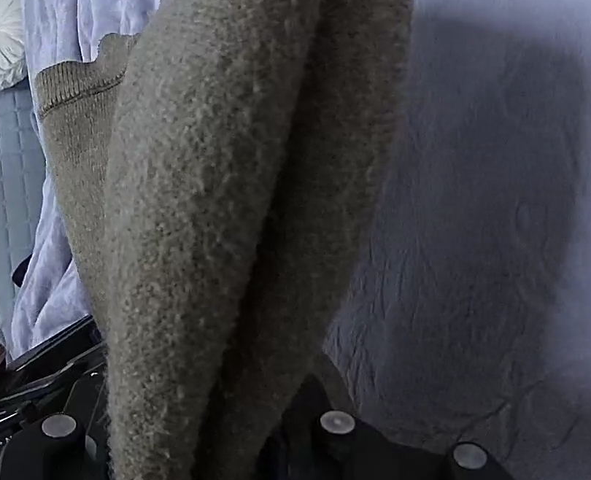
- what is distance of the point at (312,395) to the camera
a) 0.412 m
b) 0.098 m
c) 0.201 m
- b
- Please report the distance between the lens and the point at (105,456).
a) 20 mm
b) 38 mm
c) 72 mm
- c
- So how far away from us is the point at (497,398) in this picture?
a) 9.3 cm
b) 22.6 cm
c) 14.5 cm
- c
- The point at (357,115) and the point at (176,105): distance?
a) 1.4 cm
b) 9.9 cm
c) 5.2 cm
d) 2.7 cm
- d
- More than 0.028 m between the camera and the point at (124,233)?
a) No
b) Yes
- b
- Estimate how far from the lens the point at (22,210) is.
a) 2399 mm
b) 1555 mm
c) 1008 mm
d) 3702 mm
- c
